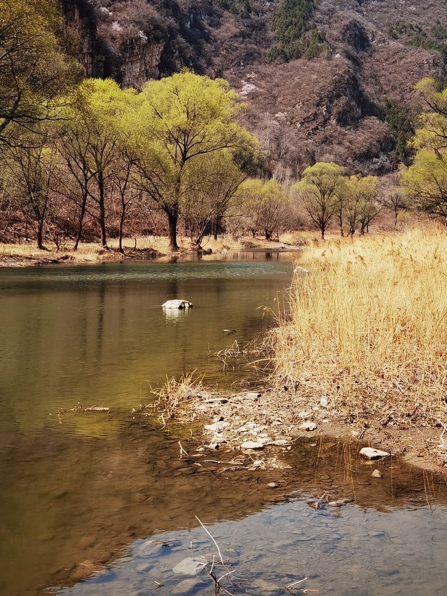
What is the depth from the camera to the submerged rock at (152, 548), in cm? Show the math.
Edge pixels: (136, 553), (173, 544)
True span parallel to the image plane ≈ 27.7 cm
Span in pixels = √((173 - 136)² + (553 - 544)²) = 38 px
Focal length ≈ 640 px
Depth = focal length · true span / span in pixels = 640 · 27.7 / 38 = 466.5 cm
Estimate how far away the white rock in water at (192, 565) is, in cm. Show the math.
Edge pixels: (173, 567), (205, 567)
True span parallel to the image plane ≈ 22.3 cm
Span in pixels = 205 - 173 = 32 px
Depth = focal length · true span / span in pixels = 640 · 22.3 / 32 = 446.0 cm
